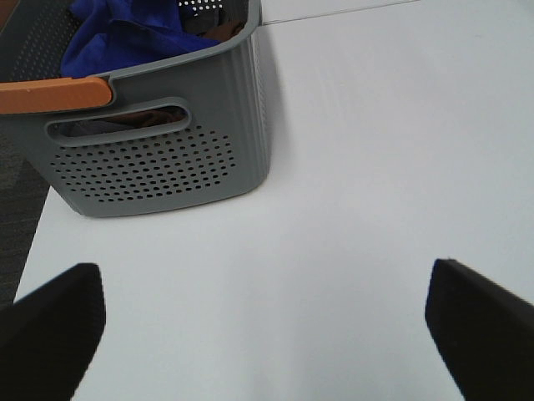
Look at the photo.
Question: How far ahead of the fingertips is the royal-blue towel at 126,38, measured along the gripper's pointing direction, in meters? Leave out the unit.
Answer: 0.417

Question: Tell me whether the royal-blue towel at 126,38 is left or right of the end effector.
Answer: left

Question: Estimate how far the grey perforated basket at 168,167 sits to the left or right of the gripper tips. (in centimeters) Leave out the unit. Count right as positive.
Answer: -9.0

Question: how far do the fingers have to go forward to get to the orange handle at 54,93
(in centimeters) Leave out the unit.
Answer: 21.1

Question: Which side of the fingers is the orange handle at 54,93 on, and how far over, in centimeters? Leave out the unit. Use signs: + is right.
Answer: -15.3

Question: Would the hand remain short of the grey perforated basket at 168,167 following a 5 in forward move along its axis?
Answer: Yes.

